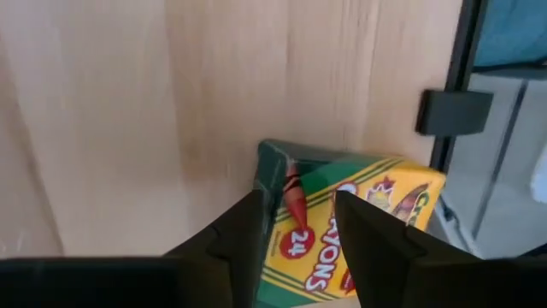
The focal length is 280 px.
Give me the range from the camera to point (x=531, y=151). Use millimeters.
213 mm

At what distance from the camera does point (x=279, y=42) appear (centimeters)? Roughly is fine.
11 cm

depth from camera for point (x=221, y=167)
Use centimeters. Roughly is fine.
12 cm

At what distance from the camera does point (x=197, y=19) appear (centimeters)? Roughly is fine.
9 cm

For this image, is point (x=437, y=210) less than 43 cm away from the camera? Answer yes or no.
yes

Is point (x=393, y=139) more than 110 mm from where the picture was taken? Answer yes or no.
yes

